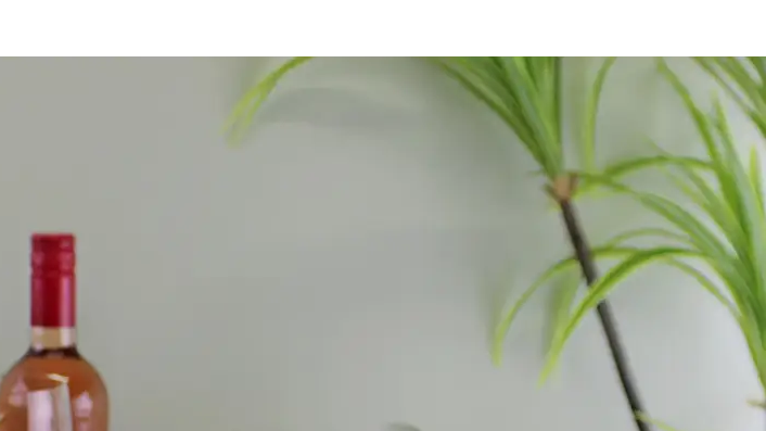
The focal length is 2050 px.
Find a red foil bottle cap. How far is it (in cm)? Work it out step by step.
Position in the image: (53, 281)
Edge pixels: (52, 327), (53, 235)
Apparent size = √((53 − 52)² + (327 − 235)²) = 92 px
Real size ≈ 5.9 cm
Distance from the camera = focal length × real size / apparent size = 2050 × 5.9 / 92 = 131.5 cm
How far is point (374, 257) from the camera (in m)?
1.438
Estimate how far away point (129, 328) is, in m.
1.442
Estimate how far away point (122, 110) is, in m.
1.417
